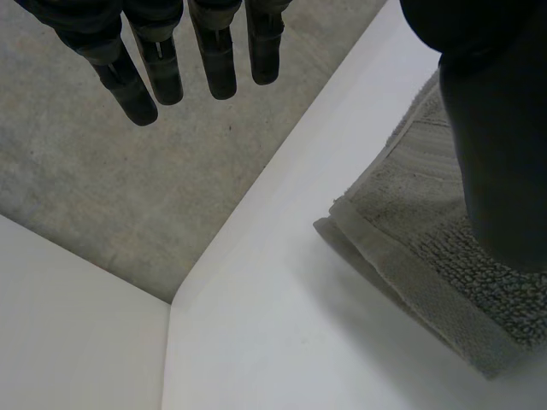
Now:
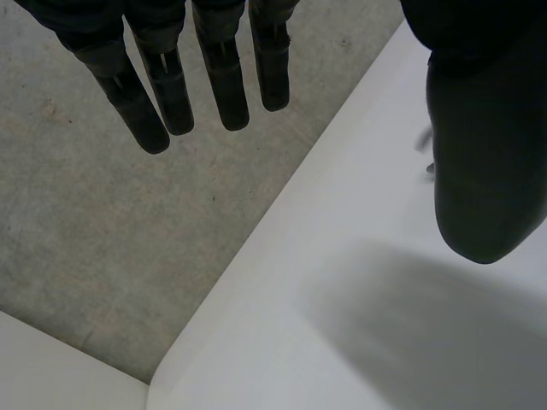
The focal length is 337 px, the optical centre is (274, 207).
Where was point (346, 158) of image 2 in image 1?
[368, 79]
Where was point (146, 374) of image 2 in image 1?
[168, 295]
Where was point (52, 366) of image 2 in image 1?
[82, 281]
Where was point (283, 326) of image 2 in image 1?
[301, 235]
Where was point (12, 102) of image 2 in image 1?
[23, 19]
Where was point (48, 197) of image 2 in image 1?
[67, 122]
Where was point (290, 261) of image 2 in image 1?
[307, 180]
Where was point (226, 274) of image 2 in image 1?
[243, 203]
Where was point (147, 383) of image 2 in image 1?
[169, 304]
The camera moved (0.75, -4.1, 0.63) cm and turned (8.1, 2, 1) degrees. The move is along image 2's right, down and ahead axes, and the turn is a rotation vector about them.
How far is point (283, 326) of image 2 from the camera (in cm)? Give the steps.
In image 1: (301, 235)
Lens distortion: small
Without the rotation = (301, 235) rotated by (-8.1, -2, -1) degrees = (291, 283)
Disparity in y = 283 - 326 = -43 px
Pixels from centre = 283 - 207 = 76 px
Depth = (focal length × move down - pixels from centre × move ahead) / disparity = (337 × (-4.1) - 76 × 0.63) / (-43) = (-1381.7 - 47.88) / (-43) = -1429.58 / (-43) = 33.2 cm
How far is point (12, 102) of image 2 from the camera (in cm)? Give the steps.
In image 1: (23, 19)
Lens distortion: small
Without the rotation = (23, 19) rotated by (-8.1, -2, -1) degrees = (19, 78)
Disparity in y = 78 - 102 = -24 px
Pixels from centre = 78 - 207 = -129 px
Depth = (focal length × move down - pixels from centre × move ahead) / disparity = (337 × (-4.1) - (-129) × 0.63) / (-24) = (-1381.7 - (-81.27)) / (-24) = -1300.43 / (-24) = 54.2 cm
